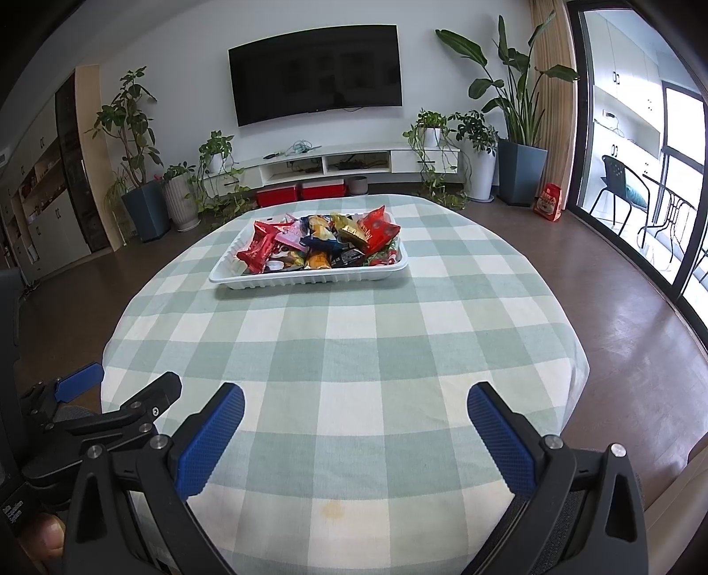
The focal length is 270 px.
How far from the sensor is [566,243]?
1.48 m

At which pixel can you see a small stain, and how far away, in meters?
[332,511], 0.152 meters

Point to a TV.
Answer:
[314, 71]

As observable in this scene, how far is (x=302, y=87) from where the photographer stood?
5.217ft

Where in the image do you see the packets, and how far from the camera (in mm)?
(319, 241), 368 mm

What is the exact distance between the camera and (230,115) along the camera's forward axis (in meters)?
1.65

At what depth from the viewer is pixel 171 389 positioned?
0.13 metres

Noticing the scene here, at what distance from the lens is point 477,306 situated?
30.8 centimetres

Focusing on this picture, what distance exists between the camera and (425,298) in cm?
32.6

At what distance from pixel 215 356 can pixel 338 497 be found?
0.20m

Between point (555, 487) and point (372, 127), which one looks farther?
point (372, 127)

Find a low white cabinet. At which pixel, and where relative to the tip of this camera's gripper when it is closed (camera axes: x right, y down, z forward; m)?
(332, 164), offset (-0.190, -1.200, 1.868)

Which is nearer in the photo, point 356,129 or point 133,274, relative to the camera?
point 133,274

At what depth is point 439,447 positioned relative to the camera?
185 mm

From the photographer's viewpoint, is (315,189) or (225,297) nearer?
(225,297)

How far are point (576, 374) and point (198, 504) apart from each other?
1.338ft

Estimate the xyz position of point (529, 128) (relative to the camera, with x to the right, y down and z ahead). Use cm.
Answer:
(142.5, -145.5, 151.8)

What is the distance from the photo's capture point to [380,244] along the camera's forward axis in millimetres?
376

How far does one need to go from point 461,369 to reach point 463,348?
28mm

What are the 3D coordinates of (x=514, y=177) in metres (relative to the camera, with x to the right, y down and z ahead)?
(1.314, -1.069, 1.782)

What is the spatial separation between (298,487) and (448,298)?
0.870 ft
